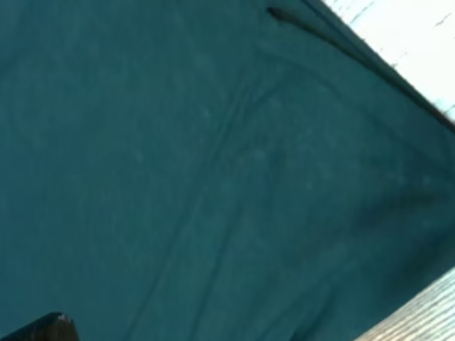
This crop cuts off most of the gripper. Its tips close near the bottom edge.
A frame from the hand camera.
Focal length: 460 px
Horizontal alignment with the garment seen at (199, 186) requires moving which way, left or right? left
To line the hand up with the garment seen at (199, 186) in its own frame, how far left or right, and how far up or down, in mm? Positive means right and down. -55, 50
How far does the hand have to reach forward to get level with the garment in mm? 172
